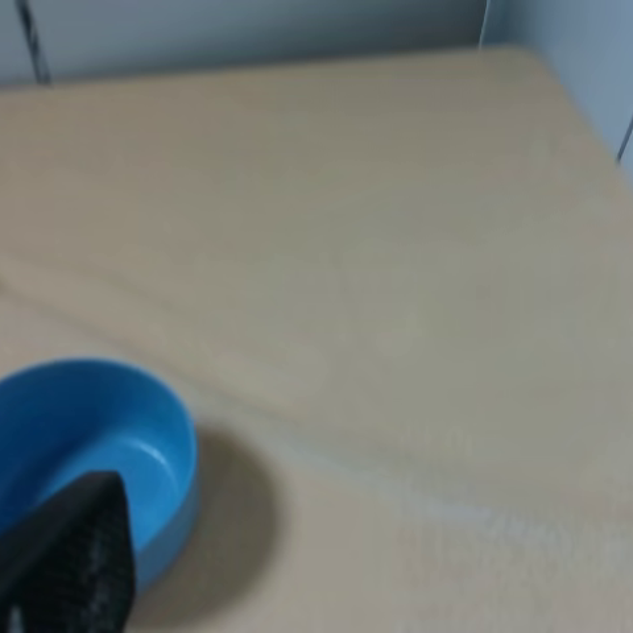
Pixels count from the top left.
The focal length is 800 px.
What's the forward offset of the bowl @ (69, 455) from the fingertips along the tool axis? Roughly is fine. Reply in plain English.

The forward distance from the fingertips along the tool axis to the bowl @ (69, 455) is 26 centimetres.

How far should the hand move laterally to line up with the bowl @ (69, 455)? Roughly is fine. Reply in plain English.

Relative to the jaws, the side-to-side position of the bowl @ (69, 455) is 16 centimetres left.

